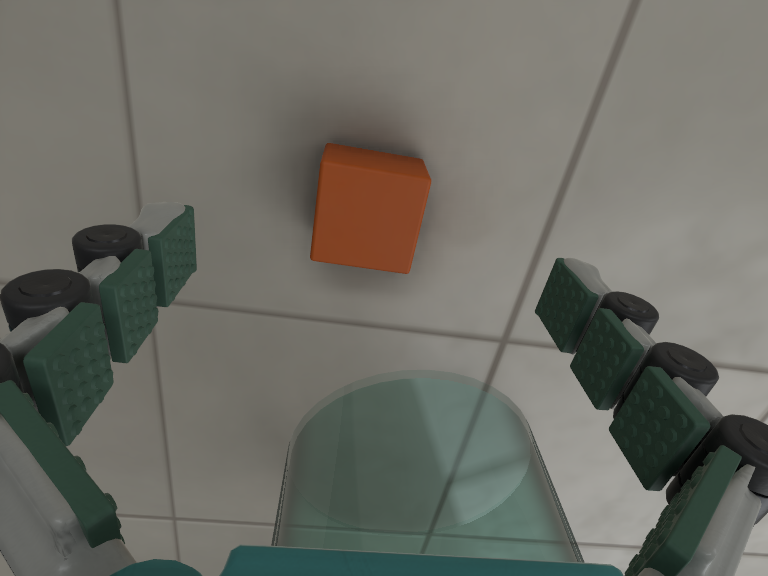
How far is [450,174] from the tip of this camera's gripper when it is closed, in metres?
0.105

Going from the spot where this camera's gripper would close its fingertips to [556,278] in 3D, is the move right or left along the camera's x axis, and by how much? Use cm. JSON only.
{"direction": "right", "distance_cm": 5.9}

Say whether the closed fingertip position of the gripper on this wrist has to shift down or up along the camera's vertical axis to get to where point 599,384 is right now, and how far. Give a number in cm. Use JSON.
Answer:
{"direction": "down", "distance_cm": 3.4}

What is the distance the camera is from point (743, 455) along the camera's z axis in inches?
3.32

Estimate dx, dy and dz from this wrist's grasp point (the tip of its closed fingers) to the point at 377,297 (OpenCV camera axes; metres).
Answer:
(-0.002, 0.014, 0.122)

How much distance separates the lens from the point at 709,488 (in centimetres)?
7.6

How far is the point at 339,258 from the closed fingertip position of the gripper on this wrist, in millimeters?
72

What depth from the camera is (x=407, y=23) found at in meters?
0.198

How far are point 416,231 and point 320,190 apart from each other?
0.158ft

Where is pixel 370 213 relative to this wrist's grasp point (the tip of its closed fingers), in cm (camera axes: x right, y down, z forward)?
(-0.4, -2.6, 5.8)

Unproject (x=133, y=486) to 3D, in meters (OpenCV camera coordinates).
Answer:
(-0.196, 0.156, 0.354)

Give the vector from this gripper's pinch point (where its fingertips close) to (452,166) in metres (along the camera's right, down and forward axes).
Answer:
(0.037, -0.054, 0.082)

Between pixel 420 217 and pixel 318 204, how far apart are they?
0.047 meters

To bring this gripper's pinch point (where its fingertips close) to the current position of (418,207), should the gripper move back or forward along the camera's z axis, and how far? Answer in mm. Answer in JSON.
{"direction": "forward", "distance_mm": 57}

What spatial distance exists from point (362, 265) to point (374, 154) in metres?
0.054

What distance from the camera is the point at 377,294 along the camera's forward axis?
27.0cm

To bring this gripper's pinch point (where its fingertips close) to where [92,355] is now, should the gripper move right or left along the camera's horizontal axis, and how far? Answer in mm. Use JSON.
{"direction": "left", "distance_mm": 56}

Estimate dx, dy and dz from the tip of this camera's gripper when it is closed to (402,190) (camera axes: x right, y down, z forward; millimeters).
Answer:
(10, -35, 53)

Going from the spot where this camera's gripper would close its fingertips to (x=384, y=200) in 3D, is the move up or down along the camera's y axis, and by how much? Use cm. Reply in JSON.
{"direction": "up", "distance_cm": 3.1}

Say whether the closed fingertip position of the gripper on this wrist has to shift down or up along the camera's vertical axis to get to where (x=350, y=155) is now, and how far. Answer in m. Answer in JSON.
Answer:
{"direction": "up", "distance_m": 0.053}
